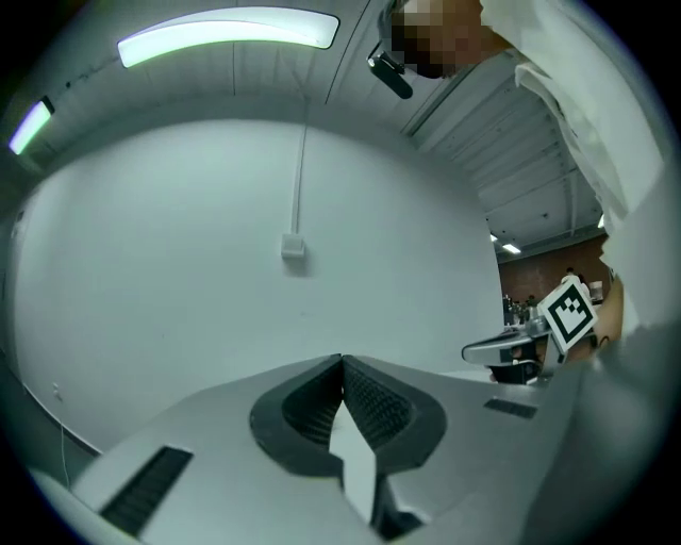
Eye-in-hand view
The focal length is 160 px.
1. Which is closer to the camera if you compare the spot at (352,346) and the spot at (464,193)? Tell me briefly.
That's the spot at (352,346).
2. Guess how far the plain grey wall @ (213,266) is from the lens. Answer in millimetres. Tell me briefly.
Looks like 542 millimeters.
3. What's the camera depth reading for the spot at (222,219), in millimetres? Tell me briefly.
Maybe 581 millimeters.
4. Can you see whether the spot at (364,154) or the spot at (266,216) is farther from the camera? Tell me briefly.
The spot at (364,154).
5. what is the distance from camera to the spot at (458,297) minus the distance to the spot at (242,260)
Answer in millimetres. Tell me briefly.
It's 362 millimeters deeper.
